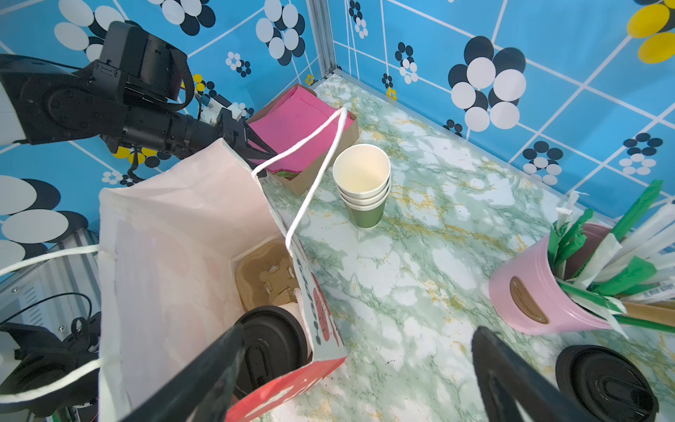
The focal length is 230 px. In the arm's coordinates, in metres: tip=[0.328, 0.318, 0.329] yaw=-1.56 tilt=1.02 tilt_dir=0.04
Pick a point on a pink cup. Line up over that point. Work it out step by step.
Pink cup: at (531, 302)
Going straight down, the gripper lands at: (361, 358)
Gap right in the image ~ 0.210 m
Gap up in the image ~ 0.054 m
Image right, in the arm's axes = (cos(yaw), sin(yaw)) = (cos(-1.56), sin(-1.56)) = (0.011, -1.000)
Image up, in the arm's axes = (-sin(yaw), cos(yaw)) = (1.000, 0.011)
Move = gap right * image right + gap up * image up = 0.210 * (0.011, -1.000) + 0.054 * (1.000, 0.011) = (0.056, -0.209) m
Target = tip + move = (0.328, 0.318) + (0.056, -0.209) = (0.384, 0.109) m
Length of the move = sqrt(0.056**2 + (-0.209)**2) = 0.216 m
Lined up already (within 0.02 m)? 0.216 >= 0.02, so no
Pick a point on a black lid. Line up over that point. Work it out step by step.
Black lid: at (598, 378)
Going straight down, the gripper lands at: (361, 358)
Gap right in the image ~ 0.298 m
Gap up in the image ~ -0.021 m
Image right, in the arm's axes = (cos(yaw), sin(yaw)) = (cos(-1.56), sin(-1.56)) = (0.011, -1.000)
Image up, in the arm's axes = (-sin(yaw), cos(yaw)) = (1.000, 0.011)
Move = gap right * image right + gap up * image up = 0.298 * (0.011, -1.000) + (-0.021) * (1.000, 0.011) = (-0.018, -0.298) m
Target = tip + move = (0.328, 0.318) + (-0.018, -0.298) = (0.310, 0.020) m
Length of the move = sqrt((-0.018)**2 + (-0.298)**2) = 0.299 m
Lined up already (within 0.02 m)? 0.299 >= 0.02, so no
